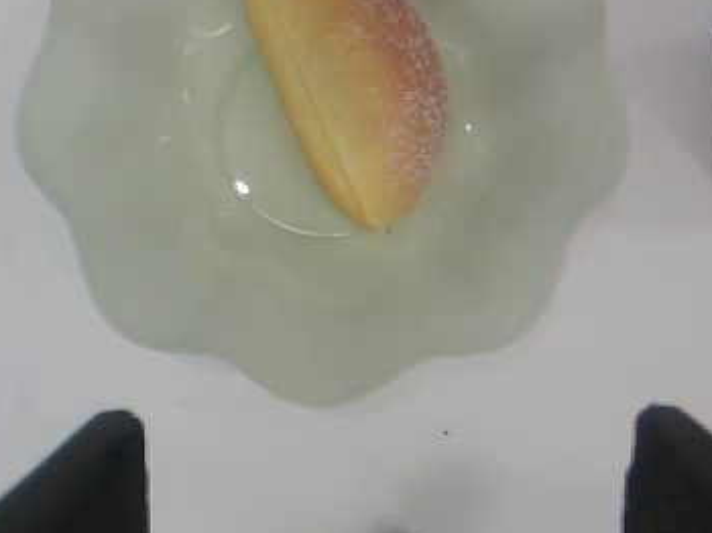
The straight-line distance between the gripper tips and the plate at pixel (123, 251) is 10.3 inches.
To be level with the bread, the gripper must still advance 9.9 inches.
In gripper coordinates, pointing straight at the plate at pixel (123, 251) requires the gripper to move down.
